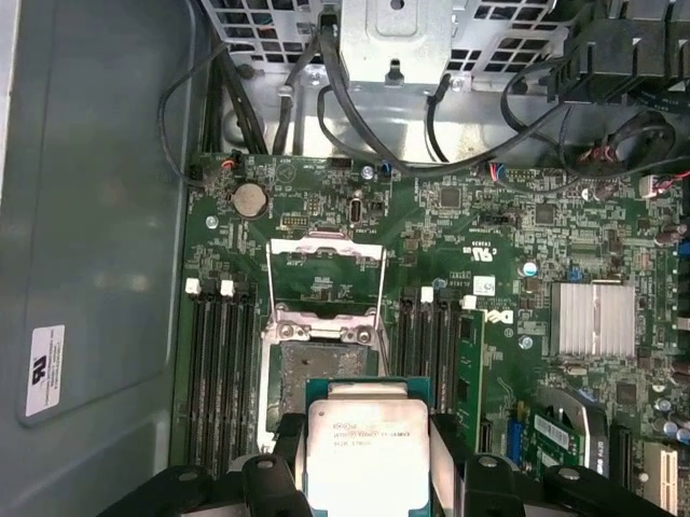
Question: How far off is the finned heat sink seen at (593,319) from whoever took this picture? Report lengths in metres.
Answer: 0.245 meters

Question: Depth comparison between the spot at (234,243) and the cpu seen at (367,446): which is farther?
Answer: the spot at (234,243)

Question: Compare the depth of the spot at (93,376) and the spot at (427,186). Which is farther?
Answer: the spot at (427,186)

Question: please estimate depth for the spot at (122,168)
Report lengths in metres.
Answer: 0.195 meters

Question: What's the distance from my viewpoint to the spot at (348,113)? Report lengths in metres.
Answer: 0.208 meters

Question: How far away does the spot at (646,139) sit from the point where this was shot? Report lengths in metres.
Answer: 0.261 meters

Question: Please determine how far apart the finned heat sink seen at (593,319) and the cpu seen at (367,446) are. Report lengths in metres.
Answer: 0.169 meters

